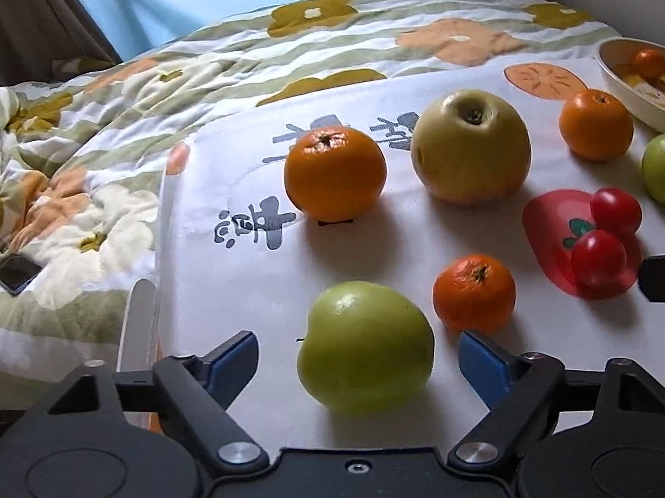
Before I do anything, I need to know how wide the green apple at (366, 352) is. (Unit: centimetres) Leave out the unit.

4.9

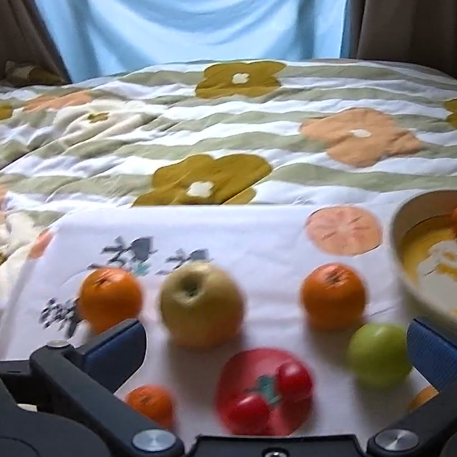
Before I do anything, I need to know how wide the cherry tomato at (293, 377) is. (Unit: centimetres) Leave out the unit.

2.7

